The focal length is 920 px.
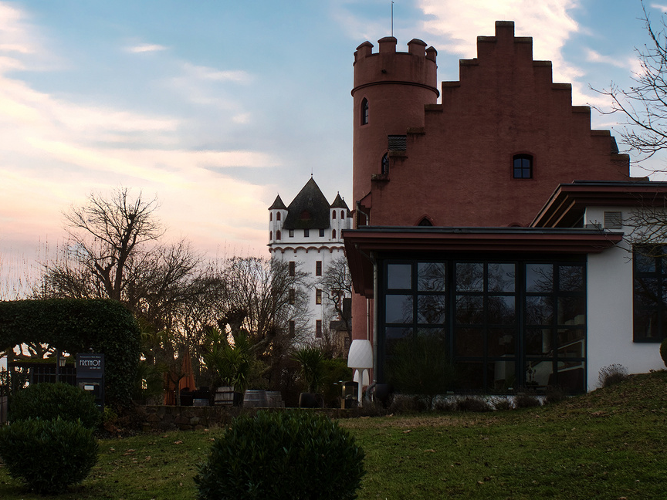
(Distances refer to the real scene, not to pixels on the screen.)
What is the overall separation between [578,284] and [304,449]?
1446 centimetres

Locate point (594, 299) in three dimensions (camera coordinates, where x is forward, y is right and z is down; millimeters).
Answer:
(20653, 5654, 1077)

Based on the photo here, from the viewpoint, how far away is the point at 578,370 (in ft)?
67.8

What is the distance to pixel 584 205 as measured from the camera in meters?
20.9

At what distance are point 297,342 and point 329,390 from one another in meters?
34.1

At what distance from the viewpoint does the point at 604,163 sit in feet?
97.8

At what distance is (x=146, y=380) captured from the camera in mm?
22028

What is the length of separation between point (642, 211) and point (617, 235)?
0.74 m

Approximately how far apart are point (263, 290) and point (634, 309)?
117 feet

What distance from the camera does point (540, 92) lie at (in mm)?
30070

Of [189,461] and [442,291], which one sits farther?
[442,291]

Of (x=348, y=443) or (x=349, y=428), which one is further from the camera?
(x=349, y=428)

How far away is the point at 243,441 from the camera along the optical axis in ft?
24.9

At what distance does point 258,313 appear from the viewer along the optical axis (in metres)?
51.4

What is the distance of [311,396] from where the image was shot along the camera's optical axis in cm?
2256

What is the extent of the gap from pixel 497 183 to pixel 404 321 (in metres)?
10.5

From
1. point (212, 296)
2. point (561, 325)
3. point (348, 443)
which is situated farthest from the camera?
point (212, 296)

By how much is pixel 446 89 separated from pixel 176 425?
14.9 meters

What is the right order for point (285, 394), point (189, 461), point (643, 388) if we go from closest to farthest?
1. point (189, 461)
2. point (643, 388)
3. point (285, 394)

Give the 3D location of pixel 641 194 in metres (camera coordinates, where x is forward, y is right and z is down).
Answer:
(20.36, 6.59, -1.20)

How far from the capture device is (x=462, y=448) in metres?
12.3

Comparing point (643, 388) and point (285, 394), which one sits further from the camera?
point (285, 394)

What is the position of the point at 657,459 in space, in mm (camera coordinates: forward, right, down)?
(10715, 3609, 2344)
